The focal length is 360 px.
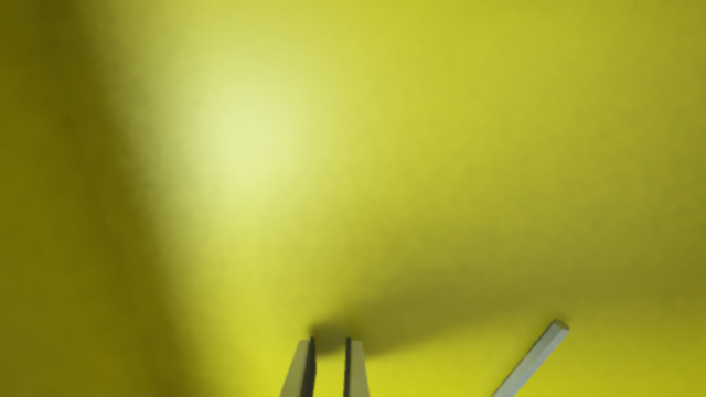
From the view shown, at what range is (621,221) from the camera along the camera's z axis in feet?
0.331

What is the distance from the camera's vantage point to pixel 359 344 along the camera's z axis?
0.116m

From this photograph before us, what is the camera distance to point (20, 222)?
8.1cm

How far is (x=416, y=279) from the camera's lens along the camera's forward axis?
0.368ft

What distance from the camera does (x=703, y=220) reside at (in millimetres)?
100

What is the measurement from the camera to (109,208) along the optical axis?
10.6cm

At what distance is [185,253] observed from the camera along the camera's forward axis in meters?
0.112

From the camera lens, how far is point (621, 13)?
0.080 metres

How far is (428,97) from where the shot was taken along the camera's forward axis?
0.089 metres

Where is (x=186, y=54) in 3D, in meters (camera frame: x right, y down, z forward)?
(-0.040, -0.035, 0.087)
